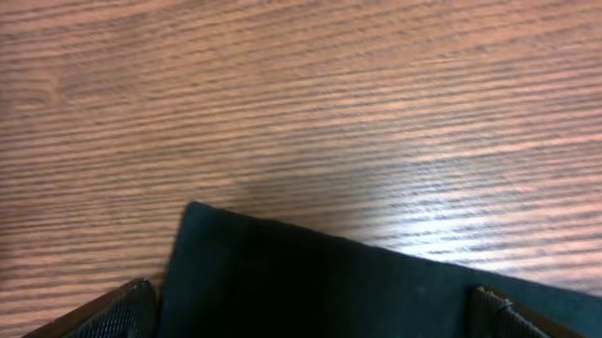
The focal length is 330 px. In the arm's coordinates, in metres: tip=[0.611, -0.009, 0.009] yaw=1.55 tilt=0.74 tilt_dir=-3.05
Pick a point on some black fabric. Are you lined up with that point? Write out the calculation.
Black fabric: at (285, 294)
Going straight down, the gripper lands at: (313, 296)
Error right in the picture ≈ -0.009 m
Error up in the picture ≈ 0.001 m
Picture right, in the arm's axes = (cos(yaw), sin(yaw)) = (cos(1.55), sin(1.55)) = (0.021, 1.000)
Picture up, in the arm's axes = (-sin(yaw), cos(yaw)) = (-1.000, 0.021)
Move = error right * picture right + error up * picture up = -0.009 * (0.021, 1.000) + 0.001 * (-1.000, 0.021) = (-0.001, -0.009) m
Target = tip + move = (0.611, -0.009) + (-0.001, -0.009) = (0.610, -0.018) m
Length of the move = sqrt((-0.001)^2 + (-0.009)^2) = 0.009 m
Lined up (within 0.02 m)? 0.009 < 0.02, so yes
